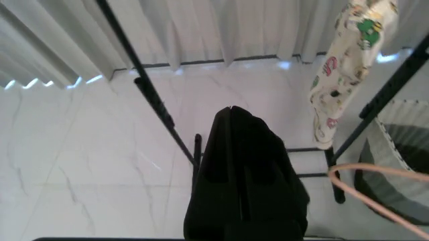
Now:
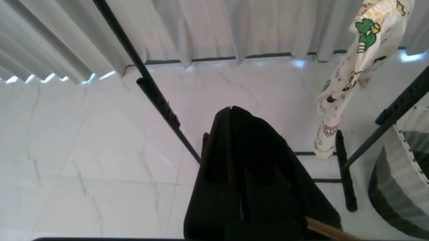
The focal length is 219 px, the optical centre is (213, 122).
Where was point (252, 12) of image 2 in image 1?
[239, 16]
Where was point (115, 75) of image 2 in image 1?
[102, 80]
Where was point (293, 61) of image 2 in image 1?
[279, 63]
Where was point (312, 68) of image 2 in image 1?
[297, 69]
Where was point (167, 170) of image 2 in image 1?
[160, 172]
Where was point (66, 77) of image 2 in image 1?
[51, 82]
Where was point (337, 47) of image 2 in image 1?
[319, 49]
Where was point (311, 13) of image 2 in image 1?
[295, 16]
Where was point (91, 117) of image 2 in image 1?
[79, 122]
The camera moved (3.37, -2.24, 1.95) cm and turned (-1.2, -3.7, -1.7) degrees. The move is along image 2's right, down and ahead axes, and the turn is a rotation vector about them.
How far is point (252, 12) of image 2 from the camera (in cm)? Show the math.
Same point in image 1: (239, 16)
Lens distortion: small
Without the rotation = (239, 16) rotated by (1.2, 3.7, 1.7) degrees = (257, 10)
Parallax in x = 257 - 252 = 5 px, too small to triangulate
Estimated depth ≈ 125.2 cm
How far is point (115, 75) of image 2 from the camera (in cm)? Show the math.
Same point in image 1: (102, 80)
Lens distortion: small
Without the rotation = (102, 80) rotated by (1.2, 3.7, 1.7) degrees = (120, 74)
Parallax in x = 120 - 115 = 5 px, too small to triangulate
Estimated depth ≈ 168.6 cm
